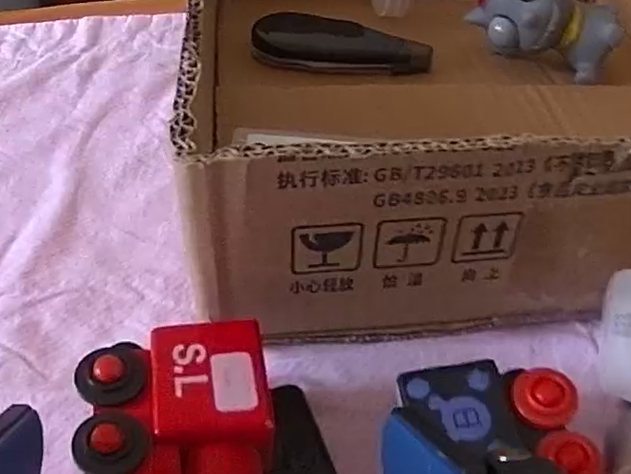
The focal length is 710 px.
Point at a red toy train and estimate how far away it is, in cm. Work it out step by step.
Position in the image: (176, 442)
Edge pixels: (72, 448), (274, 414)
Span in the image = √((274 − 72)² + (448 − 414)²) = 205 px
Physical span ≈ 5.0 cm
Depth = focal length × physical span / span in the image = 710 × 5.0 / 205 = 17.3 cm
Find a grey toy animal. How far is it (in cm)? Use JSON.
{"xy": [530, 13], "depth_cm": 29.1}
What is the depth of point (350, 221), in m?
0.191
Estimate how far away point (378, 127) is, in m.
0.280
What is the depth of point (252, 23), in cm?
36.3
